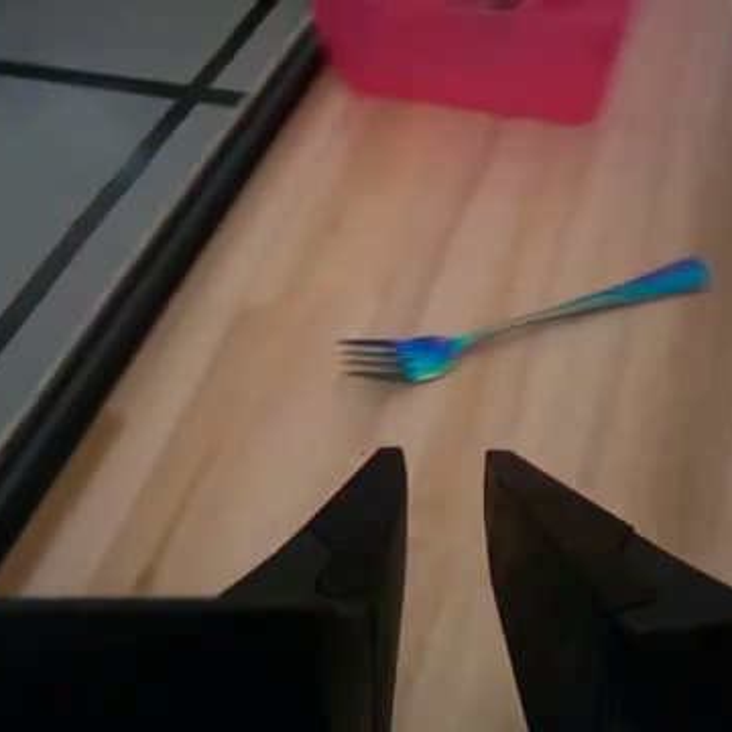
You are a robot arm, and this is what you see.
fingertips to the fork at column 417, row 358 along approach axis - 18.7 cm
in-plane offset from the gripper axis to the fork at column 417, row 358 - 0.3 cm left, 4.1 cm down
